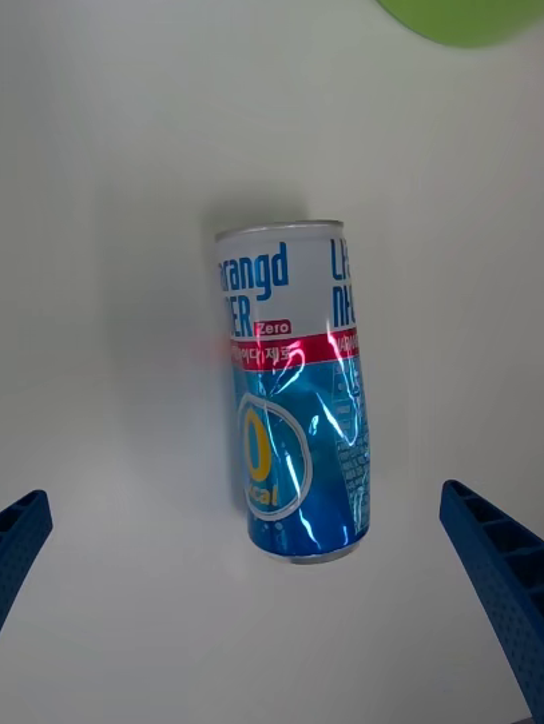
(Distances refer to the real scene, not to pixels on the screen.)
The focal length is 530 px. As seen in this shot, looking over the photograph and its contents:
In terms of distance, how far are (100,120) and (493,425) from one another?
249 mm

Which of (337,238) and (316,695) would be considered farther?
(316,695)

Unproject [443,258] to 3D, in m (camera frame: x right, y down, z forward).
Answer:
(0.088, -0.054, 0.274)

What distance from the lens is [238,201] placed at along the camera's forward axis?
231 mm

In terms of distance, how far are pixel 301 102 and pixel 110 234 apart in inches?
4.23

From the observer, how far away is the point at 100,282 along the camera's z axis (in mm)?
212

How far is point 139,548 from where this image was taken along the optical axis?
0.751ft

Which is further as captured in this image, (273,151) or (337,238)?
(273,151)

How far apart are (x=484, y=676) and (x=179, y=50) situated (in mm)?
368

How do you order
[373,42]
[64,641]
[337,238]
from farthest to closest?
[373,42] > [64,641] > [337,238]

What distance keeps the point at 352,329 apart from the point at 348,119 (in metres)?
0.11

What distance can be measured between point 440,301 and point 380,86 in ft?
0.36

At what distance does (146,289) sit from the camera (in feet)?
0.72

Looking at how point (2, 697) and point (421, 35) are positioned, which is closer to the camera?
point (2, 697)

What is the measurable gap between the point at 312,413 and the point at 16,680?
16.8 centimetres

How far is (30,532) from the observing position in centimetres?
13.0

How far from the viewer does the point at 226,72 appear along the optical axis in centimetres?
22.5

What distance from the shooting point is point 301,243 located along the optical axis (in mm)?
189

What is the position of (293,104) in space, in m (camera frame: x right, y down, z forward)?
(0.010, -0.118, 0.237)

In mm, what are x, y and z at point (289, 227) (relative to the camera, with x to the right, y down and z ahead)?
(6, -48, 188)

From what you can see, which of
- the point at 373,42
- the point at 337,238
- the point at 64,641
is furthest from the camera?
the point at 373,42

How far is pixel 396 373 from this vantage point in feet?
0.88

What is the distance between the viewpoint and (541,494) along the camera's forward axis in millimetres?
314
